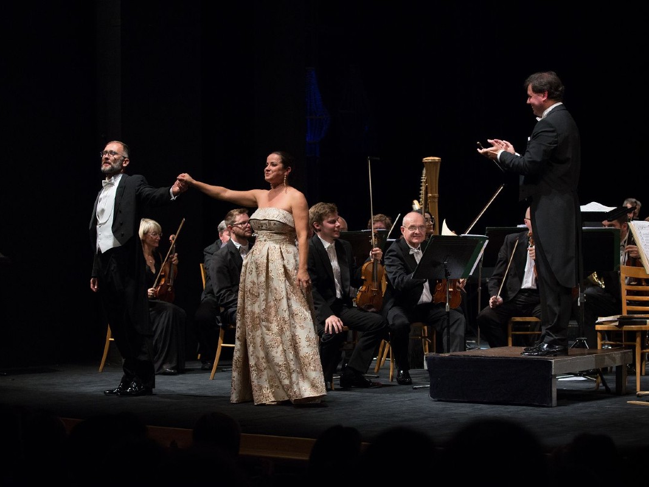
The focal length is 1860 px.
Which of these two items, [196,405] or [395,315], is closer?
[196,405]

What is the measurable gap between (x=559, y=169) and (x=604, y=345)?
5.78 metres

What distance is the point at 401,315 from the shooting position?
38.8 ft

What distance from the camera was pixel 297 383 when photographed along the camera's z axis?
9.84 m

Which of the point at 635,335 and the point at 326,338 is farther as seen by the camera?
the point at 635,335

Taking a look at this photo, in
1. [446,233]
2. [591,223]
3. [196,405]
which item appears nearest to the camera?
[196,405]

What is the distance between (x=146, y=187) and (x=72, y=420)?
2.91m

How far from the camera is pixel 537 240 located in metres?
9.37

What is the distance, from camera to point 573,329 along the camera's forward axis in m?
14.7

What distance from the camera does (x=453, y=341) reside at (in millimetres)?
12384

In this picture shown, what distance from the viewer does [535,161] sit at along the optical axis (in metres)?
9.09

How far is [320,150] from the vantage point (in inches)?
939

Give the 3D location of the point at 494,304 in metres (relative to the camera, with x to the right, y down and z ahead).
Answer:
(1.18, 0.42, 12.94)

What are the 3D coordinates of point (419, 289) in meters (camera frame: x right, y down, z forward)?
(0.62, 0.30, 12.00)

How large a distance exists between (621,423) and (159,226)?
21.3 ft

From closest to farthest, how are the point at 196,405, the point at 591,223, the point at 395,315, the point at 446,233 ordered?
1. the point at 196,405
2. the point at 395,315
3. the point at 446,233
4. the point at 591,223

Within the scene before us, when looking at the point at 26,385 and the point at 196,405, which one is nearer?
the point at 196,405

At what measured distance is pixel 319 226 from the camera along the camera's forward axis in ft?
38.4

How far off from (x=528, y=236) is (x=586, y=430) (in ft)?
17.7

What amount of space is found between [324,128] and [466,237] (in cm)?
1222

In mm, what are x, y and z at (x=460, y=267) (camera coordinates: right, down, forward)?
(808, 143, 11088)

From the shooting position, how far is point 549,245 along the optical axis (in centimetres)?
927

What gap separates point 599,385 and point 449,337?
956 millimetres
